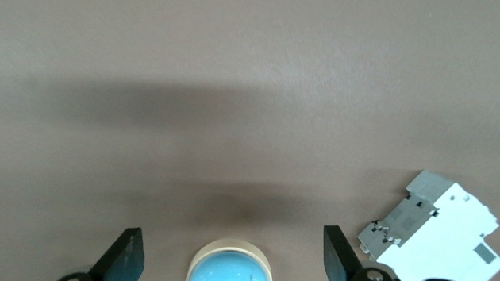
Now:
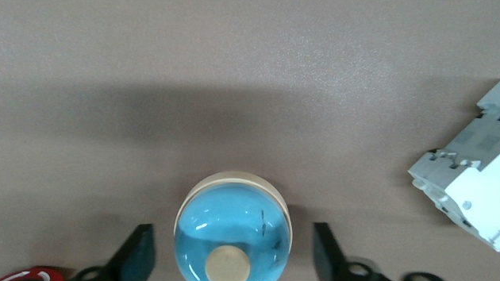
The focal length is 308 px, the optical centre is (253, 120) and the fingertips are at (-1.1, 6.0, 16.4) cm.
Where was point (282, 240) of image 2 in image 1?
out of view
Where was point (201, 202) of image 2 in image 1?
[208, 266]
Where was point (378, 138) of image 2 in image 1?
[335, 209]
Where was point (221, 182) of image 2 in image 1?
[221, 249]
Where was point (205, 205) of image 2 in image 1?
[210, 269]
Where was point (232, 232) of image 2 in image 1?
out of view
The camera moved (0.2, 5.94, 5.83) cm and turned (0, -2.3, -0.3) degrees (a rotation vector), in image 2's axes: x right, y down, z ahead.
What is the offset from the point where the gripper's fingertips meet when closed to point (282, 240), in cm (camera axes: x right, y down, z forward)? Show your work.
In image 1: out of view, so can't triangulate
Depth by eye ≈ 14.5 cm
Right of the camera = (x − centre x) × depth ÷ focal length = (282 − 253) × 14.5 ÷ 308 = 1.4 cm
Down from the camera = (y − centre y) × depth ÷ focal length = (240 − 120) × 14.5 ÷ 308 = 5.6 cm
Offset = (right, down, depth) − fingertips = (1.4, 5.6, 14.5) − (-1.1, 6.0, 16.4) = (2.5, -0.4, -1.9) cm
Would the fingertips close on that exact spot? maybe
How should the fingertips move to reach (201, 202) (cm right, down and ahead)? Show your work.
In image 1: (208, 266)
Lens distortion: small
Without the rotation = (208, 266) rotated by (0, 2.3, 0.3) degrees = (220, 265)
Disparity in y = 265 − 202 = 63 px
Pixels from centre = 265 − 120 = 145 px
Depth = (focal length × move down − pixels from centre × move ahead) ÷ disparity = (308 × 5.94 − 145 × 5.83) ÷ 63 = (1829.52 − 845.35) ÷ 63 = 984.17 ÷ 63 = 15.6 cm
Right of the camera = (x − centre x) × depth ÷ focal length = (201 − 253) × 15.6 ÷ 308 = -2.6 cm
Down from the camera = (y − centre y) × depth ÷ focal length = (202 − 120) × 15.6 ÷ 308 = 4.2 cm
Offset = (right, down, depth) − fingertips = (-2.6, 4.2, 15.6) − (-1.1, 6.0, 16.4) = (-1.5, -1.8, -0.8) cm
Would the fingertips close on that exact spot? no
